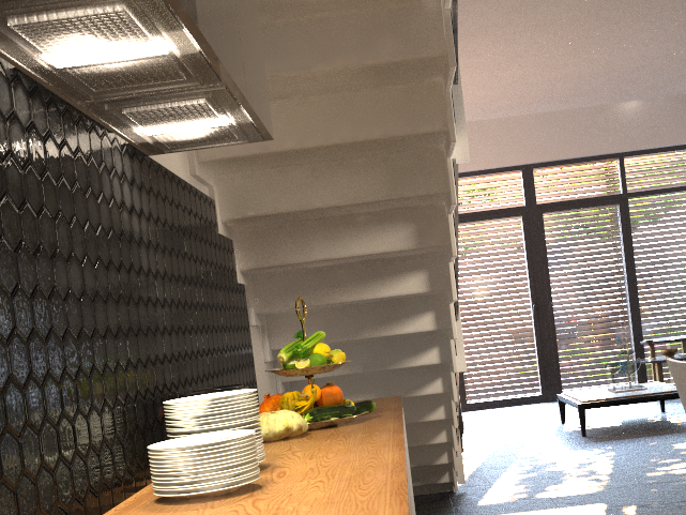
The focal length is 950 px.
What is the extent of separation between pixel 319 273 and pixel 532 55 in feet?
17.3

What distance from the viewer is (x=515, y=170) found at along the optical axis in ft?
38.3

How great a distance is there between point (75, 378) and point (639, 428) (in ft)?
23.9

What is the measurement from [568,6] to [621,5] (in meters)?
0.46

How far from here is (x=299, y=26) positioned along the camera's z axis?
3000mm

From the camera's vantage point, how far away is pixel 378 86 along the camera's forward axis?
3.25 metres

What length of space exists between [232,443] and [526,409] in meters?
9.49

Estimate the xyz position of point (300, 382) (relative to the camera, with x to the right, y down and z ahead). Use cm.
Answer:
(-23, 66, 498)

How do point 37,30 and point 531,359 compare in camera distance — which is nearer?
point 37,30

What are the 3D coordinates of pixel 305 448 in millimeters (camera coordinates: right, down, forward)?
(-100, 506, 2490)

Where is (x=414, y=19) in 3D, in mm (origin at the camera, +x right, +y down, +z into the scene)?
(219, -717, 2981)

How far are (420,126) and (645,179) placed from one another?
358 inches

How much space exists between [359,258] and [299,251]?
0.86 feet

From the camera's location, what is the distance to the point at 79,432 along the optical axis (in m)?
1.75

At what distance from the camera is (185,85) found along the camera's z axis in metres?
1.94

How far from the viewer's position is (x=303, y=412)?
9.59 feet

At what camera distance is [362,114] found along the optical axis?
3.27 meters

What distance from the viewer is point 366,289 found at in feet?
13.5

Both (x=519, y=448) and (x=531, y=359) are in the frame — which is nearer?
(x=519, y=448)

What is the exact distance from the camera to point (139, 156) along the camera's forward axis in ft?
8.24

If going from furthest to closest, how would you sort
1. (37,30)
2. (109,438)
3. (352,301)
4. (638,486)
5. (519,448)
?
(519,448)
(638,486)
(352,301)
(109,438)
(37,30)

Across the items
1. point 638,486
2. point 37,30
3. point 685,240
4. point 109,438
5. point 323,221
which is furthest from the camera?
point 685,240

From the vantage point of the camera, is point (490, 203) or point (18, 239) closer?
point (18, 239)
